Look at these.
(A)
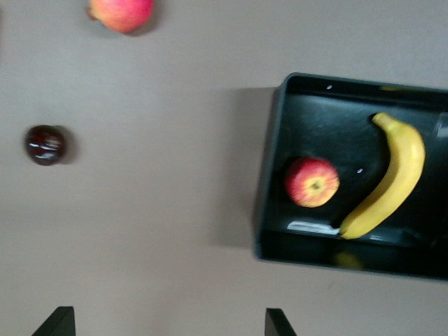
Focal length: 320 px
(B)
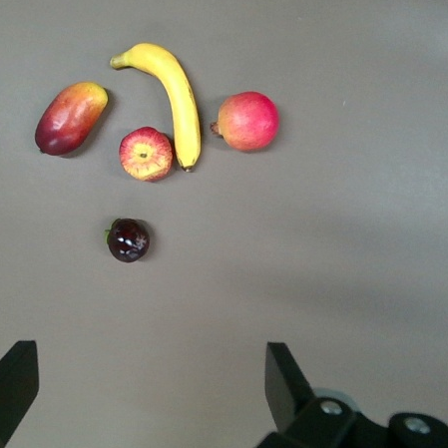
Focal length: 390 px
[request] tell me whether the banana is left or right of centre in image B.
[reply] left
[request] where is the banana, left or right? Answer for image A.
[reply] right
